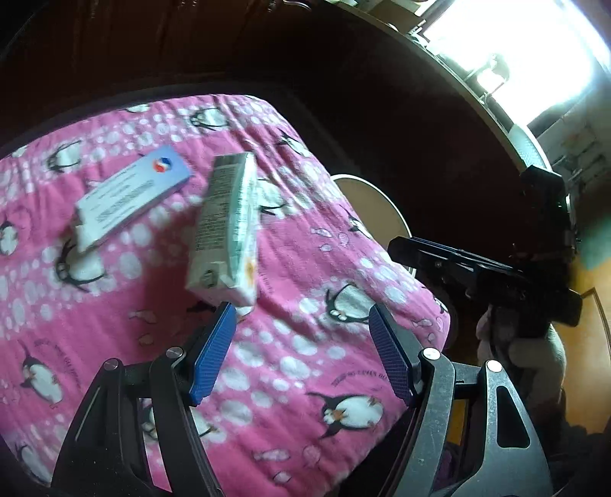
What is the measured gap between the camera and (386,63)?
2.703ft

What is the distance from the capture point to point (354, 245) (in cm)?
25.6

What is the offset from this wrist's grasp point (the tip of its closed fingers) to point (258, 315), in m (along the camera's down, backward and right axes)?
(0.019, -0.056, -0.035)

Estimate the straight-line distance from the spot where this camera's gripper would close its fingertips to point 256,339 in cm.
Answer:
6.9

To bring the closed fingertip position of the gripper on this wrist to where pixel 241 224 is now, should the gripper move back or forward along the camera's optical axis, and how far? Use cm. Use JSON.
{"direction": "forward", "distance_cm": 2.4}

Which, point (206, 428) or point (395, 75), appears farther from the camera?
point (395, 75)

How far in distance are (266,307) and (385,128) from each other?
1.141 metres

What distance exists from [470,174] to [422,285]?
34.54 inches

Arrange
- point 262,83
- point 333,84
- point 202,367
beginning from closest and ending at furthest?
point 202,367 < point 333,84 < point 262,83

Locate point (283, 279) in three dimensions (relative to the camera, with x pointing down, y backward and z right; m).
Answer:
(0.026, -0.211, -0.017)

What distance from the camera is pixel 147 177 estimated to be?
167 millimetres

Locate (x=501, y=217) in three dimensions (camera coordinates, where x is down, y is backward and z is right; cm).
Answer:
(-14.5, -75.2, 87.6)

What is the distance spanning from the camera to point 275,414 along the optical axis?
14.3 centimetres

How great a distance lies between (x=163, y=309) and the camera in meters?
0.154

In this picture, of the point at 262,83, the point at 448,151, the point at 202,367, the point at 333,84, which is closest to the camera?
the point at 202,367

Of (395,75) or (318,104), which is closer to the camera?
(395,75)

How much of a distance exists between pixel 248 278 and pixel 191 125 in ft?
0.696

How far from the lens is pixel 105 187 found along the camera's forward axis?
0.142m

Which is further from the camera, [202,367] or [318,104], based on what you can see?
[318,104]

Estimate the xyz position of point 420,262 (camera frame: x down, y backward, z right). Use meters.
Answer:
(0.008, -0.144, 0.079)

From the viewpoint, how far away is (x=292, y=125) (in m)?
1.218

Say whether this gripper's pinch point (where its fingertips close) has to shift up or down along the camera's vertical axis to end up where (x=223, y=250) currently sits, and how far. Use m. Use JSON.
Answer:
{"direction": "up", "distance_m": 0.035}

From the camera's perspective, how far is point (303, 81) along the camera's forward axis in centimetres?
121.1

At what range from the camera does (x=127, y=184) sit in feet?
0.504

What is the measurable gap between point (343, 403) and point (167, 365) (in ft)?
0.449

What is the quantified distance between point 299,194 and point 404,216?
102.9 cm

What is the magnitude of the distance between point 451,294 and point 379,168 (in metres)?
0.768
